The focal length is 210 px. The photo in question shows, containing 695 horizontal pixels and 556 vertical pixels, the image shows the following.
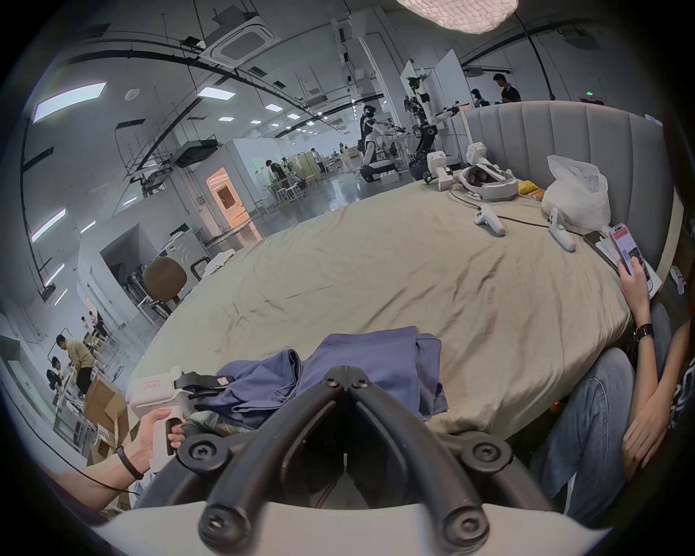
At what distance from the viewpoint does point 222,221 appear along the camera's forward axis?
261.61 inches

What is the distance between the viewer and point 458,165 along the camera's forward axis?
221.9 cm

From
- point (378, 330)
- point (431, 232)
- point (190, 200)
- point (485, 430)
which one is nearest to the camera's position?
point (485, 430)

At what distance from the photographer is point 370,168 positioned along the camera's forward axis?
11.986ft

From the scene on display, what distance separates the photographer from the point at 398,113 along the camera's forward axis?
4193 millimetres

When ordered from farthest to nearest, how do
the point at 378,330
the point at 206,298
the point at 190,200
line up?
the point at 190,200 → the point at 206,298 → the point at 378,330

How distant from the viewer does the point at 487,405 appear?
190 millimetres

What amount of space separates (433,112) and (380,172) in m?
1.809

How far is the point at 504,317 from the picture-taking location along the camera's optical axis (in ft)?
0.902

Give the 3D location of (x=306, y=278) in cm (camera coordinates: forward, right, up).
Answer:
(61.8, -12.6, -0.2)

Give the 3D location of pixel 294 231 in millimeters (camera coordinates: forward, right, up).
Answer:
(1134, -305, 271)

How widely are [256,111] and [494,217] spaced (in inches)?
320.66

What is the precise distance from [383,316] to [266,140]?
8.350 meters

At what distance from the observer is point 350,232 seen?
0.789m

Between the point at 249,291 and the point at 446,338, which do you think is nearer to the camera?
the point at 446,338

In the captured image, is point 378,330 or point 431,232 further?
point 431,232

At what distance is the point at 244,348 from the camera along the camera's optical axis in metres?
0.454

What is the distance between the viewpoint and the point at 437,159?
812 mm

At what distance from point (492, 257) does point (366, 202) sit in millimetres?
809

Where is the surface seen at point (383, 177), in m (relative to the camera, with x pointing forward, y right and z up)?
(3.351, 0.633, 1.796)

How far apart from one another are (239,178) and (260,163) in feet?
2.998

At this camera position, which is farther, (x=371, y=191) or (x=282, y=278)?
(x=371, y=191)

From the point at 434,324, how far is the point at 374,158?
4.272 meters
